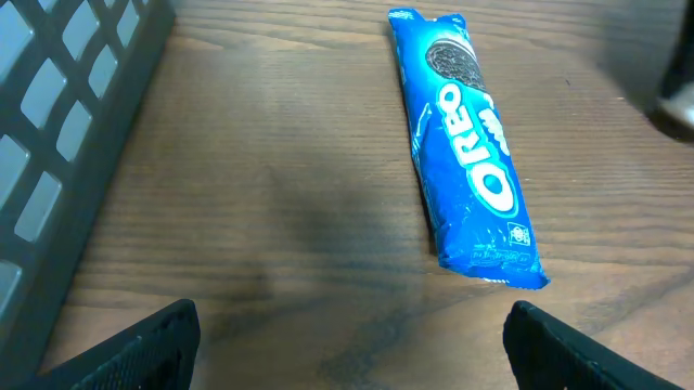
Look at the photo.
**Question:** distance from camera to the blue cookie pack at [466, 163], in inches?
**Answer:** about 7in

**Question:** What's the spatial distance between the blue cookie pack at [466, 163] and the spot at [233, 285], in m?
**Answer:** about 0.14m

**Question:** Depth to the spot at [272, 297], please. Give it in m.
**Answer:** about 0.18m

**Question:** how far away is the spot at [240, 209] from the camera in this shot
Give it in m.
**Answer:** about 0.20m

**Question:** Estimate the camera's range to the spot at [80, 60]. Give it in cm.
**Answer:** about 15cm

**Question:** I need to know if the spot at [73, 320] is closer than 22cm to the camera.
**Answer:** yes

